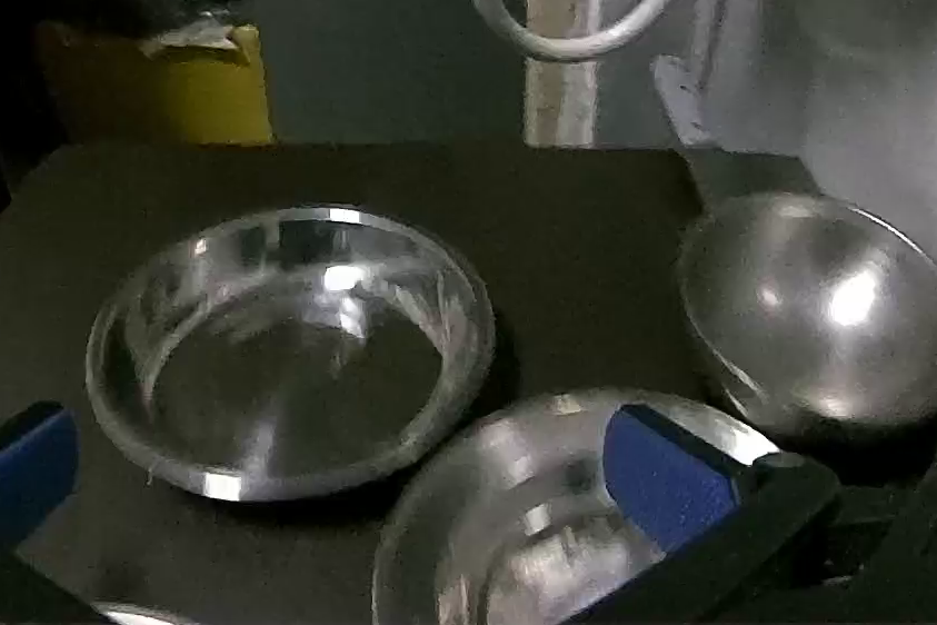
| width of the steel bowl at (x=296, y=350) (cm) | 16 |
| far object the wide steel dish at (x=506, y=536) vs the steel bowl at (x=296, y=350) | steel bowl |
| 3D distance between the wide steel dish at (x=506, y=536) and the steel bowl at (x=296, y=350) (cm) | 13 |
